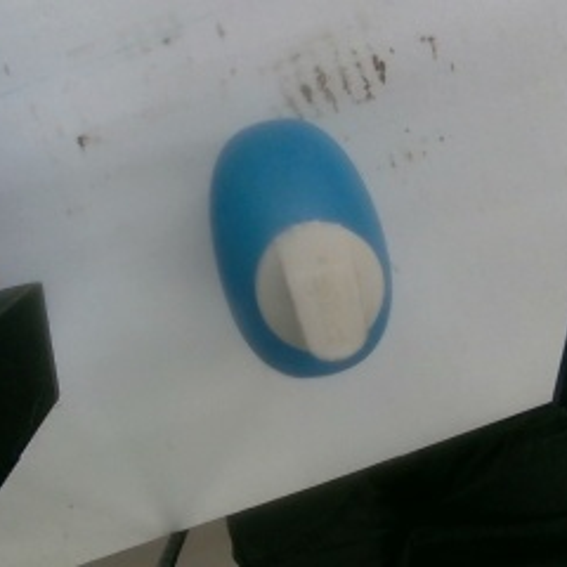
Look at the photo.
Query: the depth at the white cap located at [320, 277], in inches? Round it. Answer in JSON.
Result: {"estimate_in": 5}
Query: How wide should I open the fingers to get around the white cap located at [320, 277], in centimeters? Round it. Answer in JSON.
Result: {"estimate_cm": 3}
